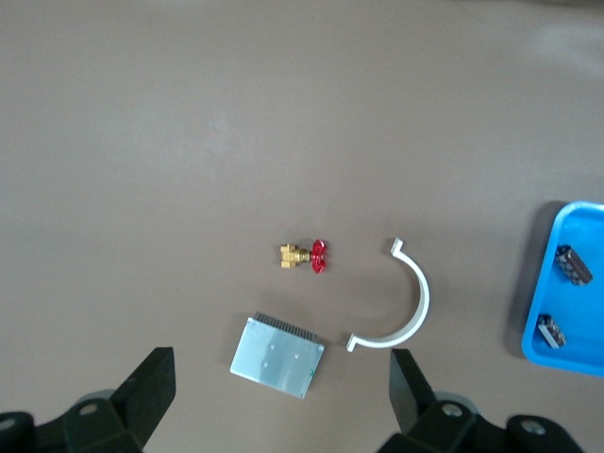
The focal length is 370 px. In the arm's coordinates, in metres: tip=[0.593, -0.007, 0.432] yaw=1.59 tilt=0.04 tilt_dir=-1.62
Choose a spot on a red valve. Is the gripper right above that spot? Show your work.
Red valve: pixel (319, 247)
Going straight down, the gripper lands at: (310, 245)
Gap right in the picture: about 0.014 m
Gap up in the picture: about 0.002 m
Picture right, in the arm's axes = (cos(yaw), sin(yaw)) = (cos(1.59), sin(1.59)) = (-0.019, 1.000)
Picture up, in the arm's axes = (-sin(yaw), cos(yaw)) = (-1.000, -0.019)
Move = gap right * picture right + gap up * picture up = 0.014 * (-0.019, 1.000) + 0.002 * (-1.000, -0.019) = (-0.002, 0.014) m
New position = tip + move = (0.593, -0.007) + (-0.002, 0.014) = (0.591, 0.007) m
Distance to move = sqrt((-0.002)^2 + 0.014^2) = 0.014 m
Lined up (within 0.02 m)? 0.014 < 0.02, so yes
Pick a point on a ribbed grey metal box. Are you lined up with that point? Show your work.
Ribbed grey metal box: pixel (277, 356)
Going straight down, the gripper lands at: (310, 245)
Gap right in the picture: about -0.055 m
Gap up in the picture: about -0.174 m
Picture right, in the arm's axes = (cos(yaw), sin(yaw)) = (cos(1.59), sin(1.59)) = (-0.019, 1.000)
Picture up, in the arm's axes = (-sin(yaw), cos(yaw)) = (-1.000, -0.019)
Move = gap right * picture right + gap up * picture up = -0.055 * (-0.019, 1.000) + (-0.174) * (-1.000, -0.019) = (0.175, -0.052) m
New position = tip + move = (0.593, -0.007) + (0.175, -0.052) = (0.768, -0.059) m
Distance to move = sqrt(0.175^2 + (-0.052)^2) = 0.183 m
Lined up (within 0.02 m)? 0.183 >= 0.02, so no
